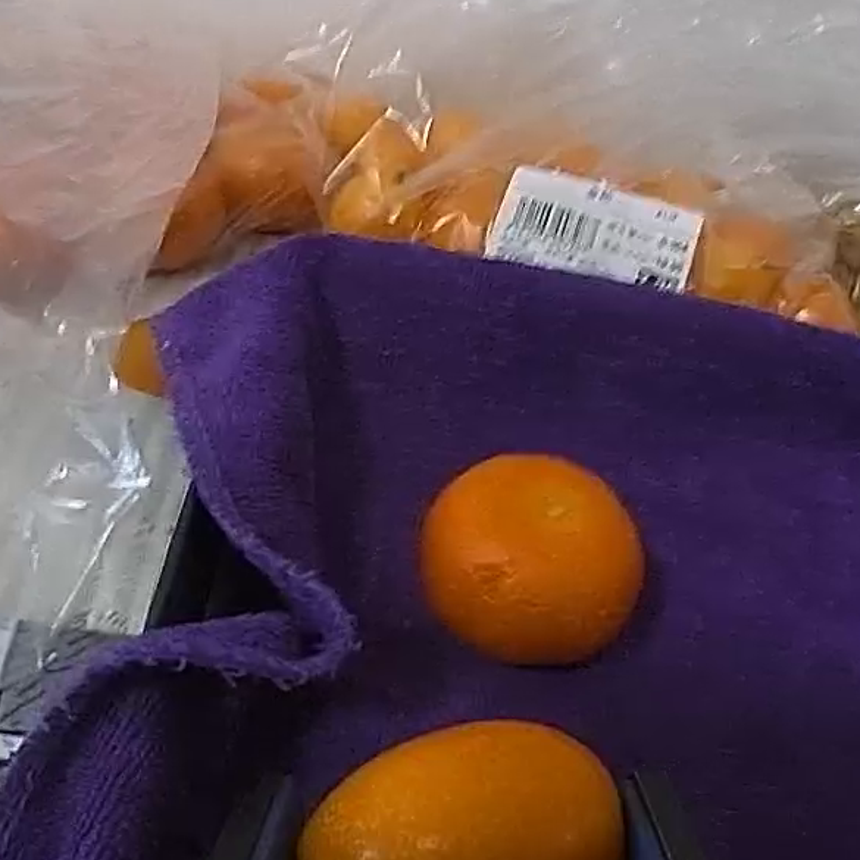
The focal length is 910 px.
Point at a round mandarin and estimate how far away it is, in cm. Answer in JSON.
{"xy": [534, 559], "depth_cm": 15.2}
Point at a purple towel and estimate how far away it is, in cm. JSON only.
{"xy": [840, 574], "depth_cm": 19.8}
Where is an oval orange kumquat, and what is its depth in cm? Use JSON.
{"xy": [465, 841], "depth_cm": 9.9}
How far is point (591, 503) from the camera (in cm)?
15.8
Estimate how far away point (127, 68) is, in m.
0.22
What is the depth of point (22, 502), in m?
0.16
